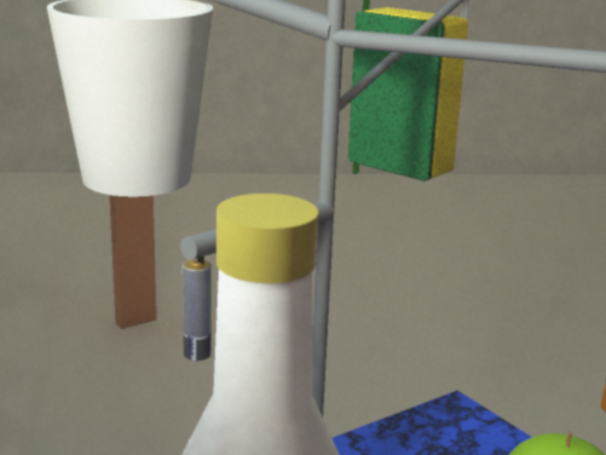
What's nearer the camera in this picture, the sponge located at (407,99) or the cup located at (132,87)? cup
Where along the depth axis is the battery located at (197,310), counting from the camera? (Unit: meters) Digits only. 0.453
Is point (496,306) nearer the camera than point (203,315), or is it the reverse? point (203,315)
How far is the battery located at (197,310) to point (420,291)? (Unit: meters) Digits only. 2.442
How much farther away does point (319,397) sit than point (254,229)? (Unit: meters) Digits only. 0.298
